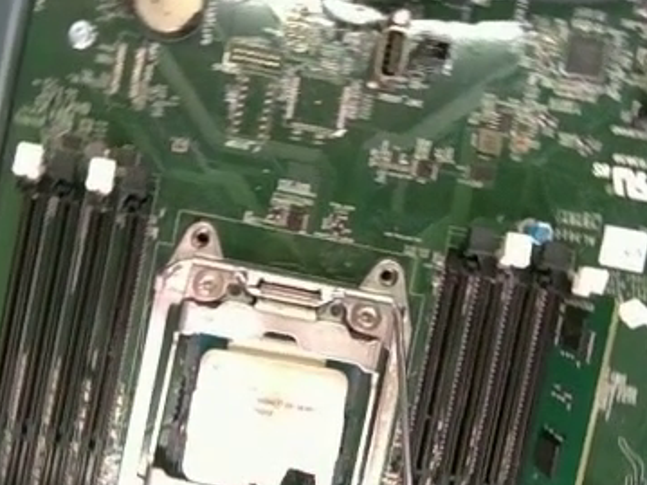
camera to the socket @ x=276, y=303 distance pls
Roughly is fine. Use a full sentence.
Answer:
The distance between the lens and the socket @ x=276, y=303 is 21 centimeters.
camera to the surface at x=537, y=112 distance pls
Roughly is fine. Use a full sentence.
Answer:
The distance between the lens and the surface at x=537, y=112 is 22 centimeters.
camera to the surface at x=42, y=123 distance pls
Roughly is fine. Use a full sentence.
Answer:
The distance between the lens and the surface at x=42, y=123 is 20 centimeters.
